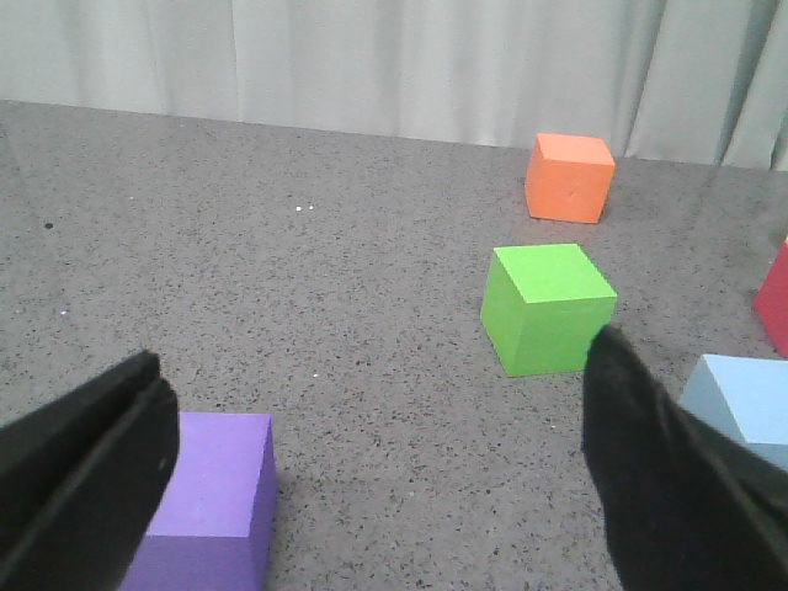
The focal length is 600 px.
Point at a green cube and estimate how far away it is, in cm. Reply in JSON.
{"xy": [548, 301], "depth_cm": 35.9}
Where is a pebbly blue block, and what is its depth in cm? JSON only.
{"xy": [736, 394], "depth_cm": 30.9}
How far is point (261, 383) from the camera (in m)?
0.373
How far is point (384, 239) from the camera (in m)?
0.515
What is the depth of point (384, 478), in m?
0.324
